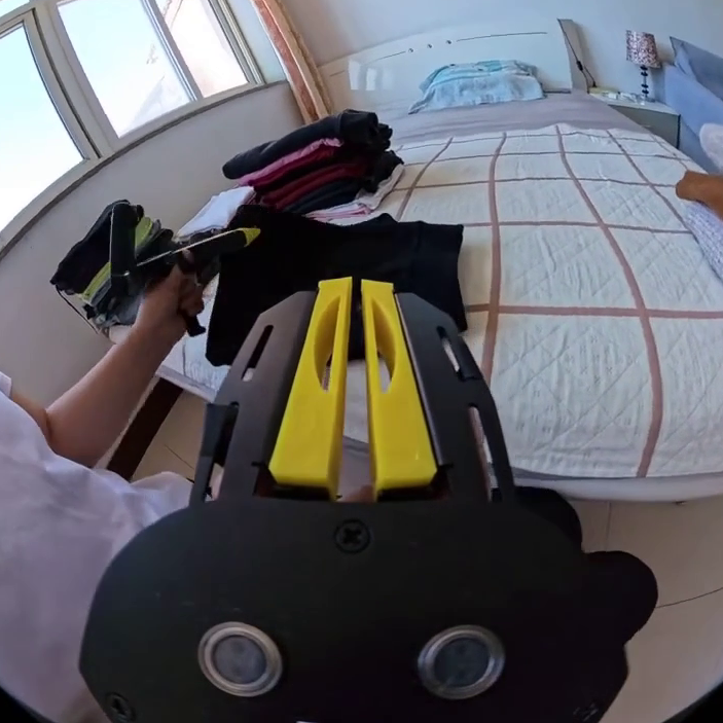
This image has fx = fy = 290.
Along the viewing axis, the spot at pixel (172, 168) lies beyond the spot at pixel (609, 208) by 707 mm.
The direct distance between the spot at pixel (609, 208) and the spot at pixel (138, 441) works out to 2024 mm.
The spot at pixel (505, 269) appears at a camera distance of 354 mm.
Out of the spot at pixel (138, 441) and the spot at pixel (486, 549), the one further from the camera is the spot at pixel (138, 441).
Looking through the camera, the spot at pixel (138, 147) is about 881 mm away.
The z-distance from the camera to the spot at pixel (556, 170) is 472 mm.
